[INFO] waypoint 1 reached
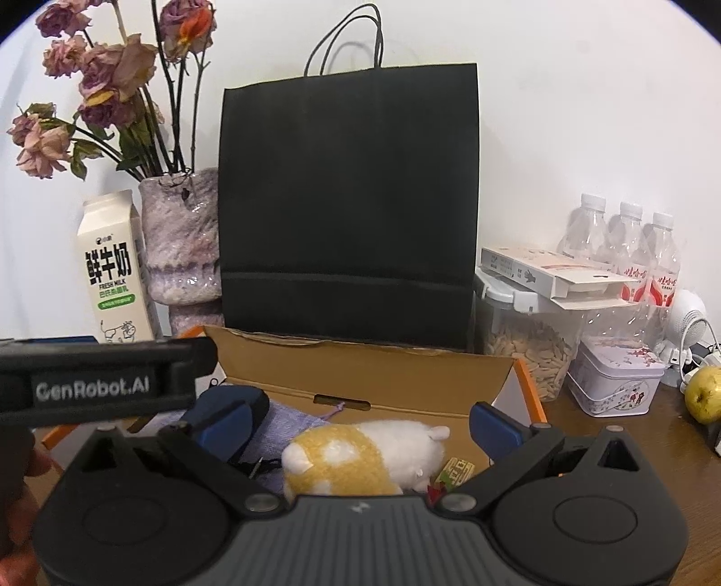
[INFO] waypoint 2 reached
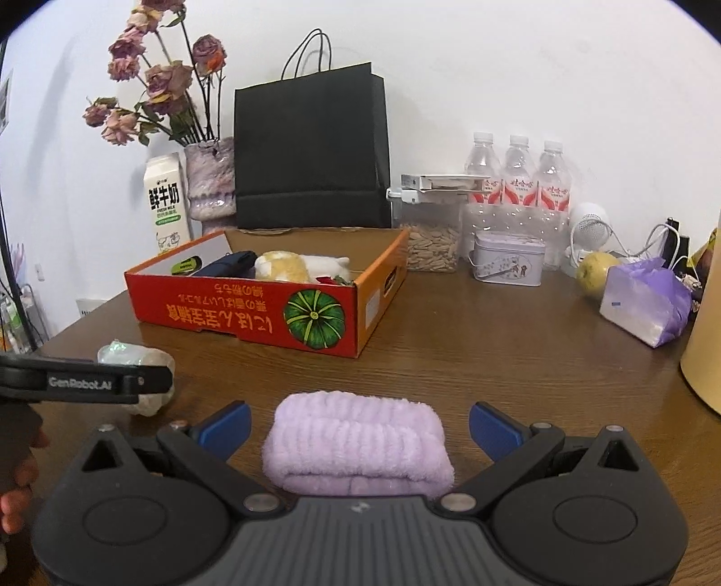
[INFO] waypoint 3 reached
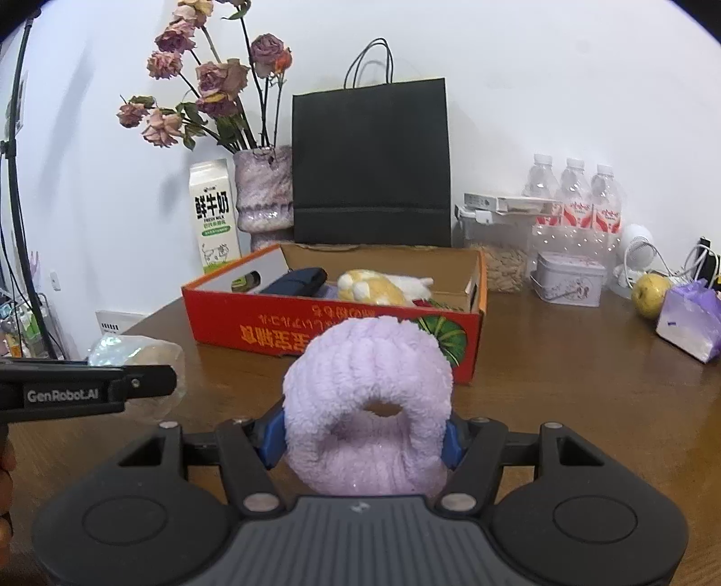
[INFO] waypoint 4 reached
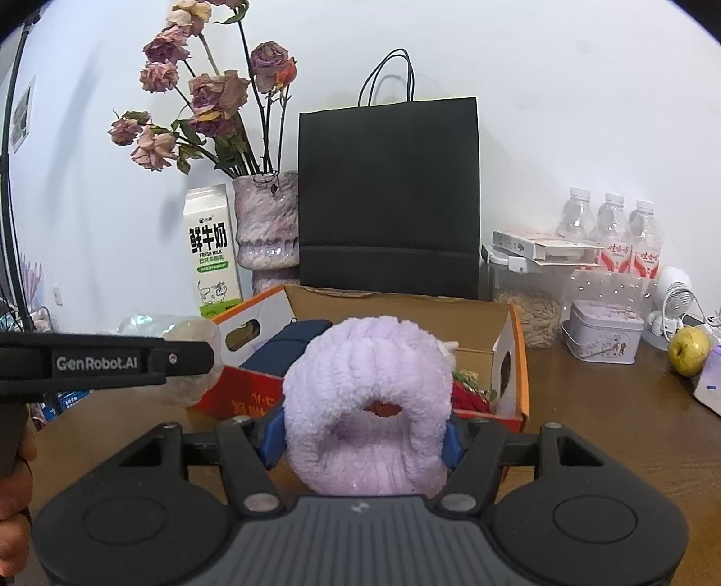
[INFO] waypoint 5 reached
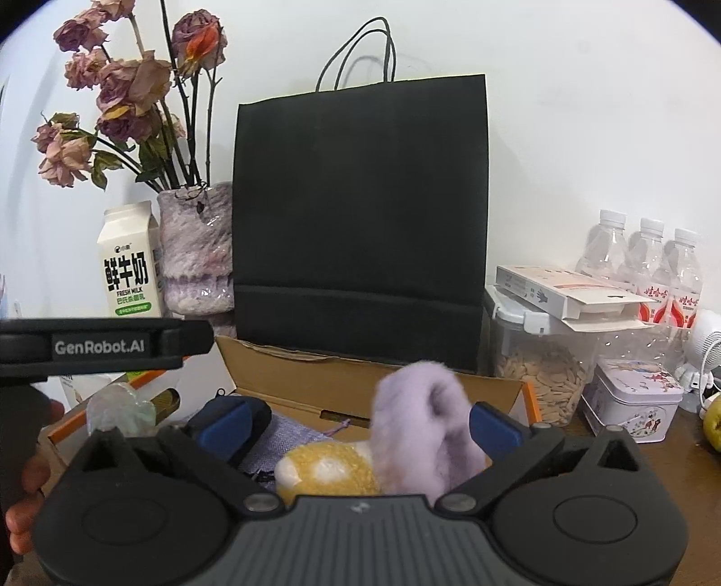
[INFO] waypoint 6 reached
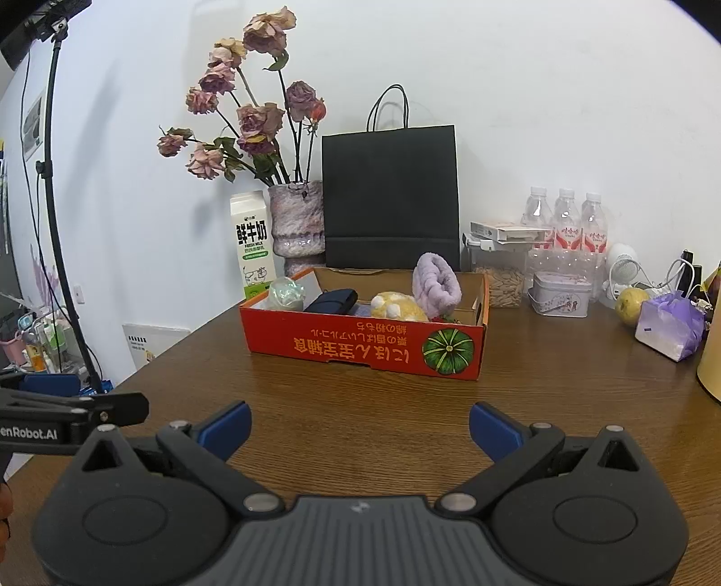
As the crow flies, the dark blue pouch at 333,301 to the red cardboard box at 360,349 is thirteen centimetres.
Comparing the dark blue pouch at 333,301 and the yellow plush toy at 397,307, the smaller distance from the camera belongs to the yellow plush toy.
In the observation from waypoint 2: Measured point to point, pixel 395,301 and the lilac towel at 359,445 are twenty-seven centimetres apart.
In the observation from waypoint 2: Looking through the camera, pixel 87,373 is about thirteen centimetres away.
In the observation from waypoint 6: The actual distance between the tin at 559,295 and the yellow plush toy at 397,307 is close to thirty-one centimetres.
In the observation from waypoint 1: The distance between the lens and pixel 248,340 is thirty-three centimetres.
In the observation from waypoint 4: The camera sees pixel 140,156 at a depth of thirty-five centimetres.
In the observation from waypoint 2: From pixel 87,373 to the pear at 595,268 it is fifty-three centimetres.
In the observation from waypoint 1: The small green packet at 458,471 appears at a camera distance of twenty-four centimetres.
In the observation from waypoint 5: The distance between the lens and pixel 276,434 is twenty-eight centimetres.
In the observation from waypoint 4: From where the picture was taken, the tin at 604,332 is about thirty-five centimetres away.
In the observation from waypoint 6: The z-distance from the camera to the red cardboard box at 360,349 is forty centimetres.
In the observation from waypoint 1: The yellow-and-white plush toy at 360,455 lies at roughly eighteen centimetres from the camera.
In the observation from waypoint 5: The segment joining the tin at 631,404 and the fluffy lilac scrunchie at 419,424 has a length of twenty-four centimetres.
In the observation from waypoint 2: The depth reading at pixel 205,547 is four centimetres.
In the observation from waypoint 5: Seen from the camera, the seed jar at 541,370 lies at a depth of twenty-eight centimetres.
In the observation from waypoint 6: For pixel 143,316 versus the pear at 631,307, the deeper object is pixel 143,316.
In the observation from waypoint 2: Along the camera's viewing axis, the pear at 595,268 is thirty-seven centimetres out.
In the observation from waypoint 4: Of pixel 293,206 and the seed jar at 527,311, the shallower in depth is the seed jar at 527,311.
